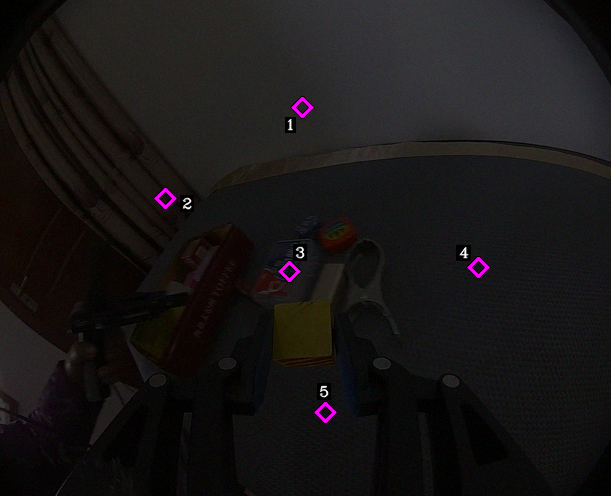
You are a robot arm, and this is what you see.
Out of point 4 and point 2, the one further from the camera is point 2.
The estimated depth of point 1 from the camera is 42.3 centimetres.
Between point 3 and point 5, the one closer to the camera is point 5.
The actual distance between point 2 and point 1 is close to 70.2 centimetres.
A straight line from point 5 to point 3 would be 15.0 centimetres long.
